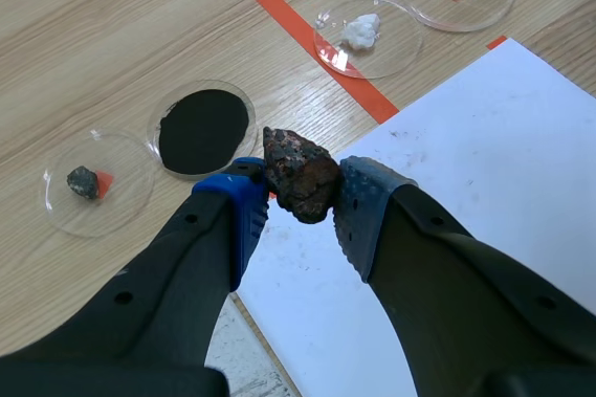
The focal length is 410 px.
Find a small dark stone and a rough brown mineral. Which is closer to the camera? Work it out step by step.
Small dark stone: pixel (82, 179), depth: about 30.5 cm
Rough brown mineral: pixel (303, 176), depth: about 14.1 cm
Comparison: 14.1 < 30.5
Answer: rough brown mineral
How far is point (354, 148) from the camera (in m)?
0.307
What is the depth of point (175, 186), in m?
0.313
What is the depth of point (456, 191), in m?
0.284
